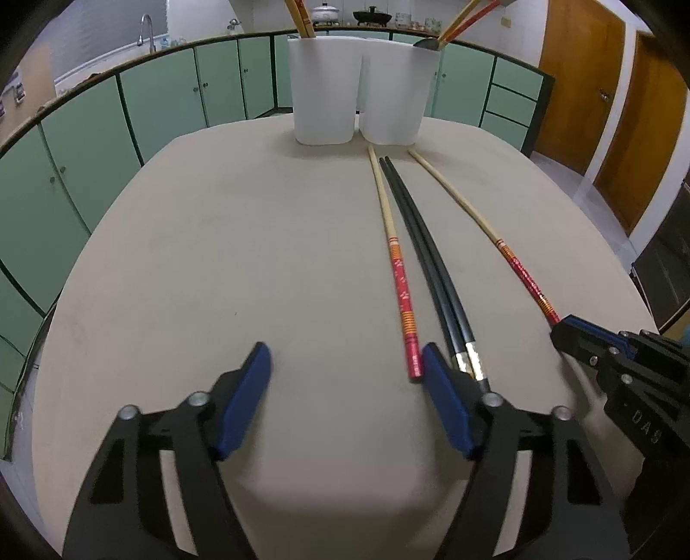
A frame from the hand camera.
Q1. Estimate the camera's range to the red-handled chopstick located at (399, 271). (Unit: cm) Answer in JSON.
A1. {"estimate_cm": 14.8}

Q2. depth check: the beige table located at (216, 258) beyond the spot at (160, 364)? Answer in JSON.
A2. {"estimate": true}

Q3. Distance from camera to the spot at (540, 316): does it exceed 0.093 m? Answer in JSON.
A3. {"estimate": true}

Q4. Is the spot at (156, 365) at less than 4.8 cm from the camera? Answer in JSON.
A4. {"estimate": false}

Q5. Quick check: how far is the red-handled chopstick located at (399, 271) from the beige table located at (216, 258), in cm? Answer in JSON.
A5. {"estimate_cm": 11.5}

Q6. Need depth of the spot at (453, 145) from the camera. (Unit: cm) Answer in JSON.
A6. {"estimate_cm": 29.0}

